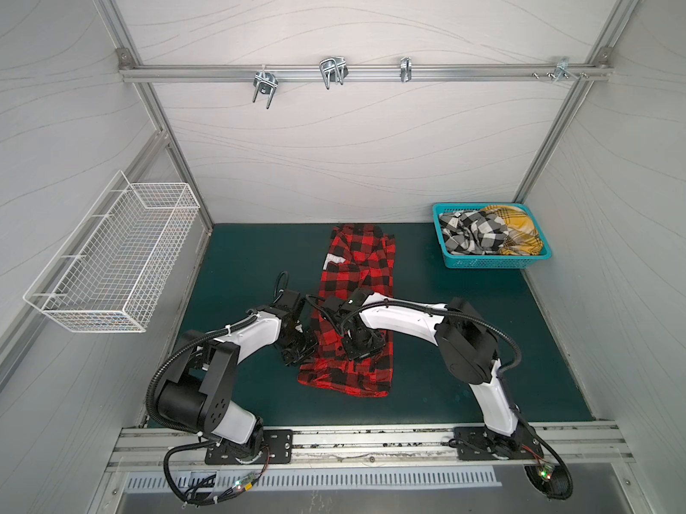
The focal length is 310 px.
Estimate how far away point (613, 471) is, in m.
0.73
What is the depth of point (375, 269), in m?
1.07
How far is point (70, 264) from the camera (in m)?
0.61
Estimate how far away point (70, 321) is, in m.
0.57
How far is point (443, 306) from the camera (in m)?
0.56
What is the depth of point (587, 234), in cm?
86.7
